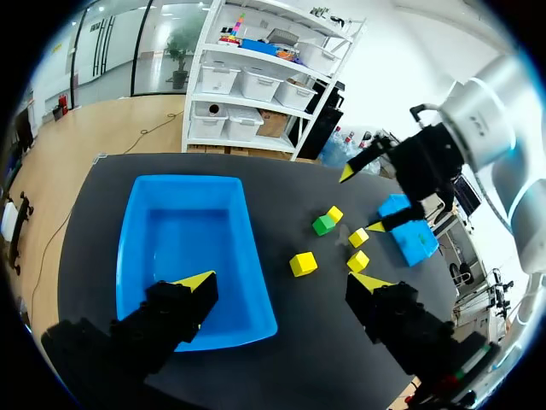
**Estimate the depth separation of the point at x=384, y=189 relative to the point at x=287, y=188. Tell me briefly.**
0.257m farther.

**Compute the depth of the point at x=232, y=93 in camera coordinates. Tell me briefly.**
It's roughly 1.178m from the lens.

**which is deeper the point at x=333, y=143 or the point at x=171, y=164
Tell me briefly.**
The point at x=333, y=143 is the more distant one.

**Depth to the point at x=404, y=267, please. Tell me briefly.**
Around 0.407m.

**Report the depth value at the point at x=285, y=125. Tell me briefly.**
Looks like 1.638m.

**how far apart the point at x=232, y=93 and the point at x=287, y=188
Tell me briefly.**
It comes to 1.222m.

